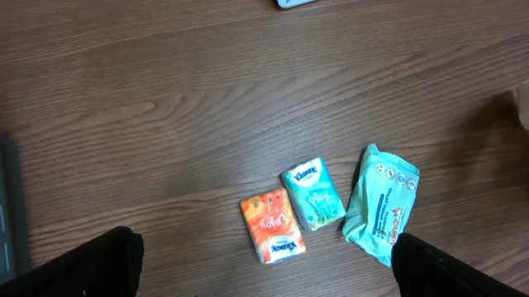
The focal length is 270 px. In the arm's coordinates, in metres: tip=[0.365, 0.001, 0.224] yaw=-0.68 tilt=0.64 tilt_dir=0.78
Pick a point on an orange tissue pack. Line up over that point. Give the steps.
Orange tissue pack: pixel (267, 209)
Where the gripper would land: (249, 212)
Offset right in the image ≈ 0.019 m
Offset up in the image ≈ 0.002 m
Image right, in the arm's axes = (cos(yaw), sin(yaw)) = (cos(-0.68), sin(-0.68)) = (0.778, -0.629)
Image up, in the arm's axes = (-sin(yaw), cos(yaw)) = (0.629, 0.778)
Move = offset right * image right + offset up * image up = 0.019 * (0.778, -0.629) + 0.002 * (0.629, 0.778) = (0.016, -0.010) m
New position = tip + move = (0.365, 0.001) + (0.016, -0.010) = (0.381, -0.009) m
Length of the move = sqrt(0.016^2 + (-0.010)^2) = 0.019 m
Lined up before the move (within 0.02 m)? 0.019 < 0.02, so yes
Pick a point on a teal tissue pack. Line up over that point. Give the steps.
Teal tissue pack: pixel (307, 181)
Where the gripper would land: (249, 212)
Offset right in the image ≈ 0.064 m
Offset up in the image ≈ 0.035 m
Image right, in the arm's axes = (cos(yaw), sin(yaw)) = (cos(-0.68), sin(-0.68)) = (0.778, -0.629)
Image up, in the arm's axes = (-sin(yaw), cos(yaw)) = (0.629, 0.778)
Move = offset right * image right + offset up * image up = 0.064 * (0.778, -0.629) + 0.035 * (0.629, 0.778) = (0.072, -0.013) m
New position = tip + move = (0.365, 0.001) + (0.072, -0.013) = (0.437, -0.012) m
Length of the move = sqrt(0.072^2 + (-0.013)^2) = 0.073 m
Lined up before the move (within 0.02 m)? 0.073 >= 0.02, so no
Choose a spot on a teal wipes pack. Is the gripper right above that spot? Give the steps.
Teal wipes pack: pixel (383, 197)
Where the gripper would land: (249, 212)
Offset right in the image ≈ 0.155 m
Offset up in the image ≈ 0.018 m
Image right, in the arm's axes = (cos(yaw), sin(yaw)) = (cos(-0.68), sin(-0.68)) = (0.778, -0.629)
Image up, in the arm's axes = (-sin(yaw), cos(yaw)) = (0.629, 0.778)
Move = offset right * image right + offset up * image up = 0.155 * (0.778, -0.629) + 0.018 * (0.629, 0.778) = (0.132, -0.083) m
New position = tip + move = (0.365, 0.001) + (0.132, -0.083) = (0.497, -0.082) m
Length of the move = sqrt(0.132^2 + (-0.083)^2) = 0.156 m
Lined up (within 0.02 m)? 0.156 >= 0.02, so no
